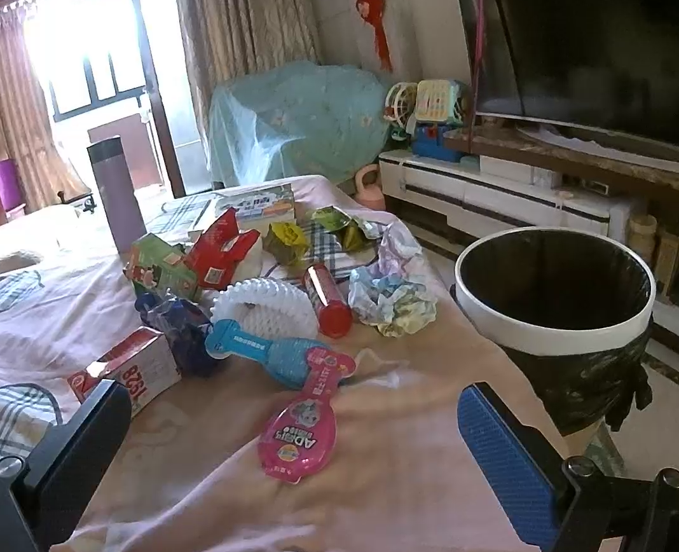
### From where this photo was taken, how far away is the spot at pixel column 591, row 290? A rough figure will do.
It's 37 centimetres away.

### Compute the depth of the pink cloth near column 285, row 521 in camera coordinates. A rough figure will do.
Looks like 18 centimetres.

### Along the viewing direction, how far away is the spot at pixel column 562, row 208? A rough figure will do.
The camera is 103 centimetres from the spot at pixel column 562, row 208.

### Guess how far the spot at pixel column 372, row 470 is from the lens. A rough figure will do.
21 centimetres or so.

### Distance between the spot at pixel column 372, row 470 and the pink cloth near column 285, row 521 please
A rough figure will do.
Just about 6 centimetres.

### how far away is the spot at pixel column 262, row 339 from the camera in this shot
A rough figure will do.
29 centimetres.

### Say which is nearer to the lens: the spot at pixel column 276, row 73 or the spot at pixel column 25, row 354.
Closer: the spot at pixel column 25, row 354

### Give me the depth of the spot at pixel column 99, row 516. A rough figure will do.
Maybe 17 centimetres.

